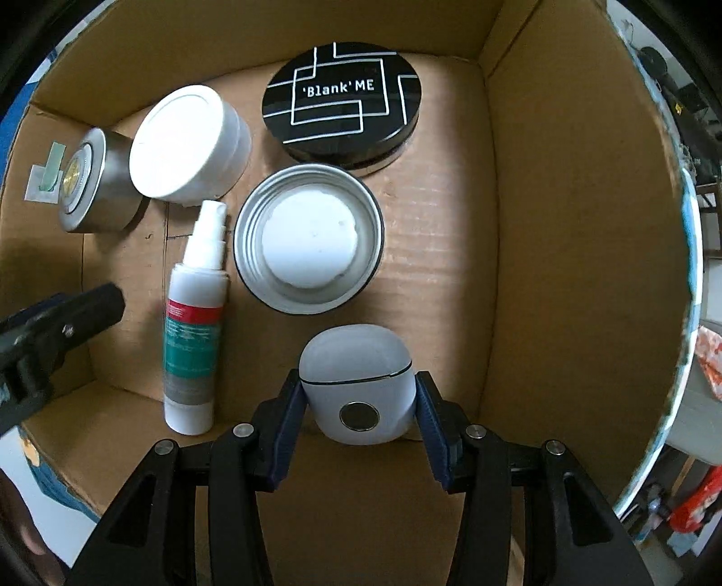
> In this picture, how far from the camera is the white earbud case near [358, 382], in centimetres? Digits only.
8.8
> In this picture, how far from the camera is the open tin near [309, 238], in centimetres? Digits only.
11.1
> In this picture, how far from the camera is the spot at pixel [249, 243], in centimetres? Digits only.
10.9
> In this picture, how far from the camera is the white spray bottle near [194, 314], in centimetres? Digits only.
12.1
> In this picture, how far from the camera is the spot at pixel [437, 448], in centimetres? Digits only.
6.9
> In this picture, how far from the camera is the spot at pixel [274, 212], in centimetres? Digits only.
10.9
